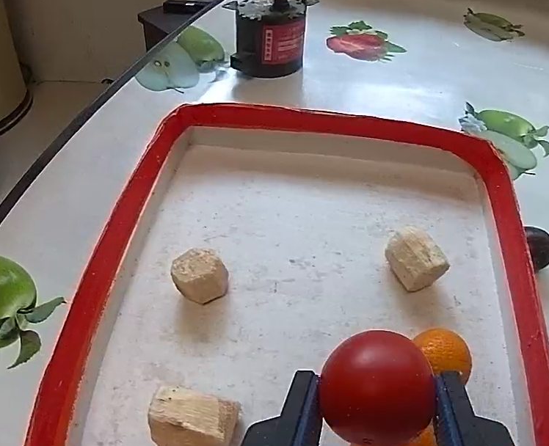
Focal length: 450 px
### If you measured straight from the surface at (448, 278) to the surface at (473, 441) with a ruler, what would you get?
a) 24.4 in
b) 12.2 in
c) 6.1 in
c) 6.1 in

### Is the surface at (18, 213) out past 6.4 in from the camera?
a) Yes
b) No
a) Yes

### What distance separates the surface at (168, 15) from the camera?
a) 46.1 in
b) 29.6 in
a) 46.1 in

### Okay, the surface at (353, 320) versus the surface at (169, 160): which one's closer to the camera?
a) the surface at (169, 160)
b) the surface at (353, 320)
b) the surface at (353, 320)

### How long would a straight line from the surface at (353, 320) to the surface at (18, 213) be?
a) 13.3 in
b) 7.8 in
b) 7.8 in

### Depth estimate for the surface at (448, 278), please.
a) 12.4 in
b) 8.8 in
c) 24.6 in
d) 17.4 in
b) 8.8 in

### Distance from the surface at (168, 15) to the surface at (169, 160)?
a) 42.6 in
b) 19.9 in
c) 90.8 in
a) 42.6 in

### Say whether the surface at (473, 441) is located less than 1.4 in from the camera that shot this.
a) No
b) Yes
a) No

